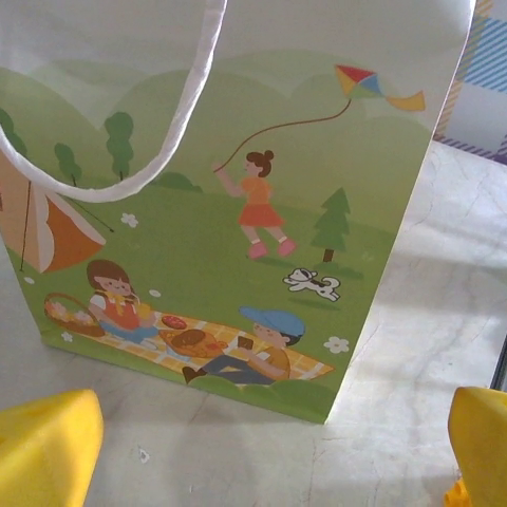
Looking at the gripper, is the thin white handle off to its left or its right?
Left
How far is the thin white handle from where the picture was taken? Give it in inches.
6.8 inches
Up or down, and how much, to bring the fingers in line with the thin white handle in the wrist camera picture? Give it in inches.
Up: 0.9 inches
